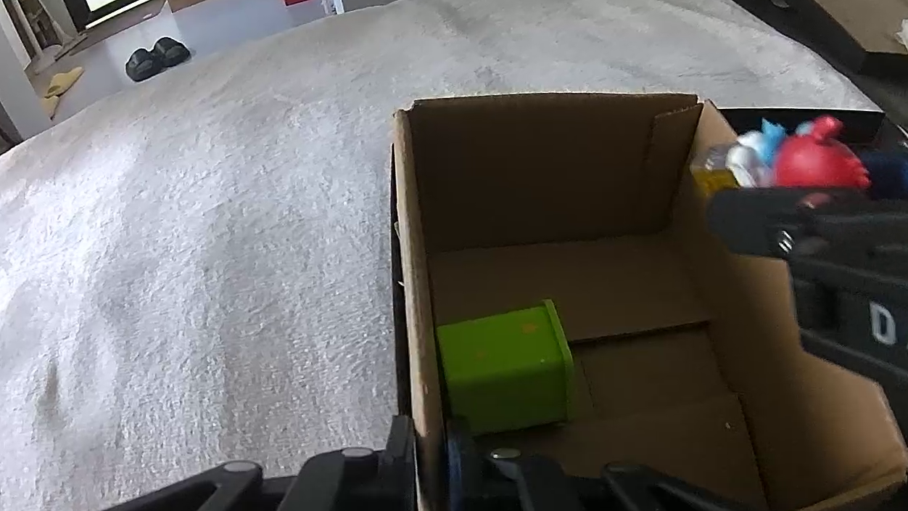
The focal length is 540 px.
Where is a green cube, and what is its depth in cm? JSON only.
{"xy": [508, 366], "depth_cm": 19.6}
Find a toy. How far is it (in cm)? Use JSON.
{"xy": [810, 160], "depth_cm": 10.0}
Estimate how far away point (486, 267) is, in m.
0.281
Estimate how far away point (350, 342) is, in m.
0.274
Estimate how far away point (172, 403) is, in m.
0.261
